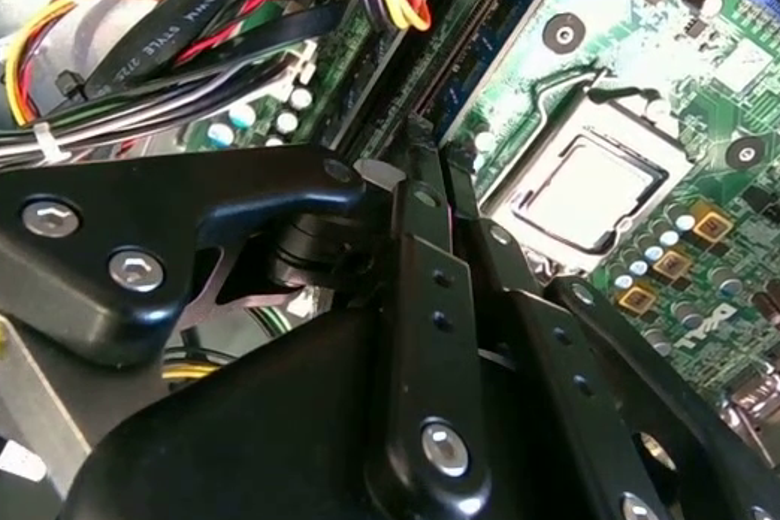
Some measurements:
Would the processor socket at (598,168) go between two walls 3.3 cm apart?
no

